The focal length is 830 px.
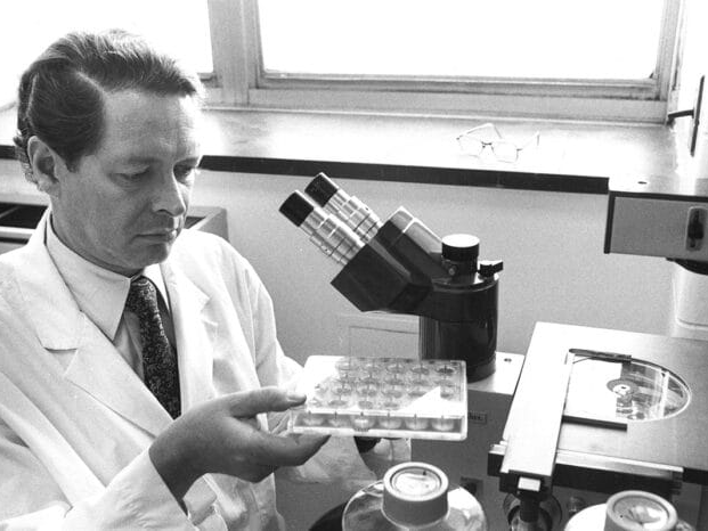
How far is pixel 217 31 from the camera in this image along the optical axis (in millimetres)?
2693

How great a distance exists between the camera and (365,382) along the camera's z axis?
955 millimetres

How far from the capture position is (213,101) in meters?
2.82

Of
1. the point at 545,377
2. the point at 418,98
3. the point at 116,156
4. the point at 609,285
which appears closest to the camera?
the point at 545,377

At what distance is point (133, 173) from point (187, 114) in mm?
123

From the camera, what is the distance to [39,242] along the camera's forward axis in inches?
53.9

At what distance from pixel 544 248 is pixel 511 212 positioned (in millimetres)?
128

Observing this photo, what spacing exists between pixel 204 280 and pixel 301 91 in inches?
51.0

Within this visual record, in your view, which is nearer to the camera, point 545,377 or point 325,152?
point 545,377

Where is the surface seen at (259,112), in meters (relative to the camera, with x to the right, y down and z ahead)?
(-0.32, -0.51, 2.77)

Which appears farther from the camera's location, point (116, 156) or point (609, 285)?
point (609, 285)

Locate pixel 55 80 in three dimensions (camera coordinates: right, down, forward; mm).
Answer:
(-447, -277, 1229)

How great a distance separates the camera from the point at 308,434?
3.02ft

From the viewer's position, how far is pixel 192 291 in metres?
1.52

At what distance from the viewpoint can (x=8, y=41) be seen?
2931mm

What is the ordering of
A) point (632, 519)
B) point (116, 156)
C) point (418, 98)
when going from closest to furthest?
point (632, 519)
point (116, 156)
point (418, 98)

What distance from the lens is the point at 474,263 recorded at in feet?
3.46

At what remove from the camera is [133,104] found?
1215 millimetres

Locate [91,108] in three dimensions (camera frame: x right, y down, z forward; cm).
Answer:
(-39, -23, 121)

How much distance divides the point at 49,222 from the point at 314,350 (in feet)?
3.96

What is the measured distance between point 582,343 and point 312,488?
717 millimetres

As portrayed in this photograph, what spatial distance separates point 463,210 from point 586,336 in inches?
42.4

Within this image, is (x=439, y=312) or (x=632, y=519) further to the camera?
(x=439, y=312)
